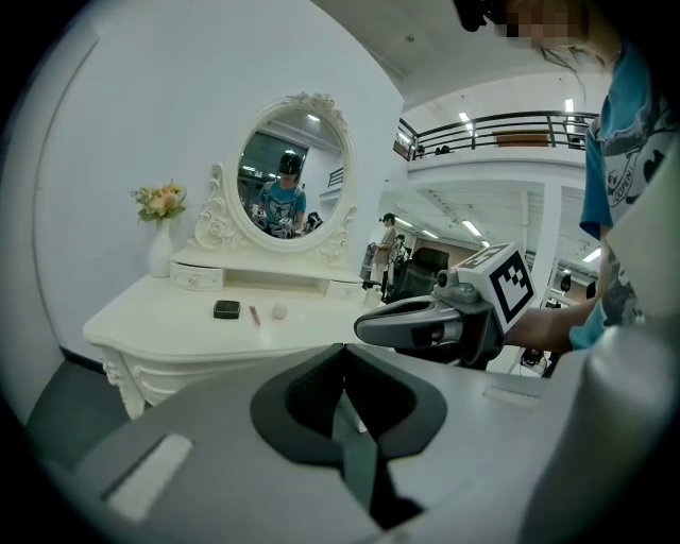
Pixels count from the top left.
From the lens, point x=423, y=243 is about 480.1 centimetres away.
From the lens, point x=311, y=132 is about 56.5 centimetres away.
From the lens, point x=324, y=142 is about 61.0 centimetres away.
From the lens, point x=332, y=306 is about 59.2 centimetres away.
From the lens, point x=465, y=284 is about 14.4 centimetres away.
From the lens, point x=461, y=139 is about 192.2 centimetres away.
